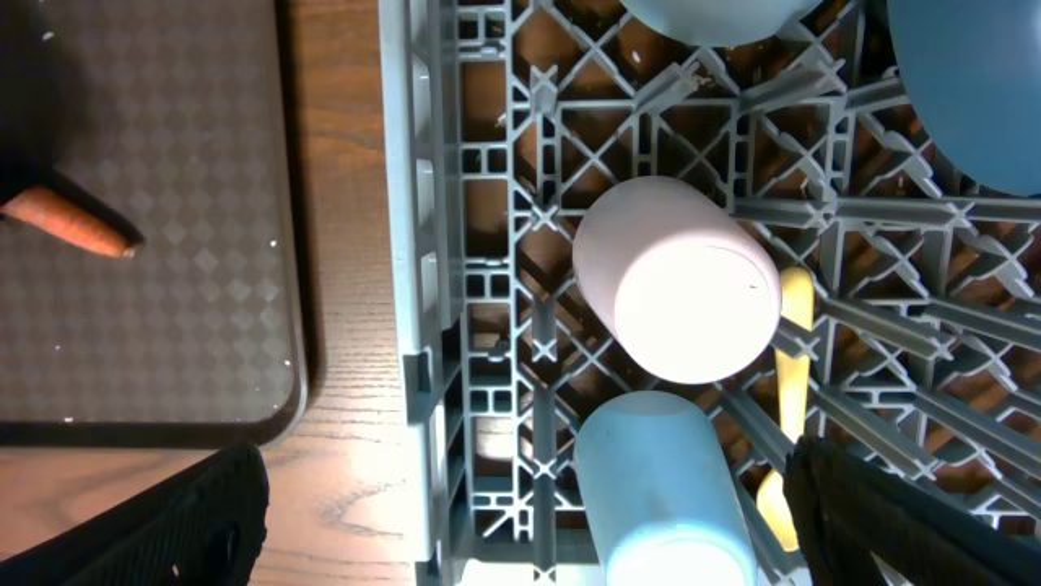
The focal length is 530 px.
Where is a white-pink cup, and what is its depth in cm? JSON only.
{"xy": [674, 269], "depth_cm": 17.5}
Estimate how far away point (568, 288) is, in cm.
29.7
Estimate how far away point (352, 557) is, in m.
0.349
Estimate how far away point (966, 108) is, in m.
0.188
